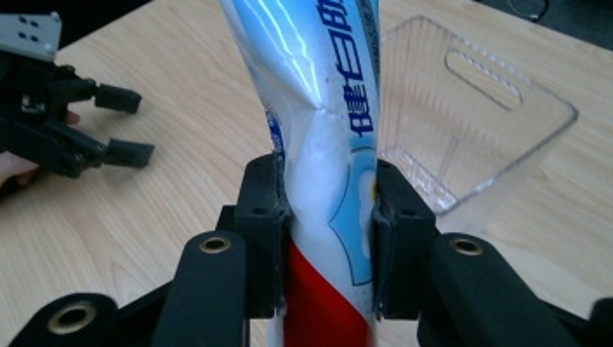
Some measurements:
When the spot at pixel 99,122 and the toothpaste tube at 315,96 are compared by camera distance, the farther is the spot at pixel 99,122.
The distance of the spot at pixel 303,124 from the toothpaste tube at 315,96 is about 6 mm.
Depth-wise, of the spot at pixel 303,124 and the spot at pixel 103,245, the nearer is the spot at pixel 303,124.
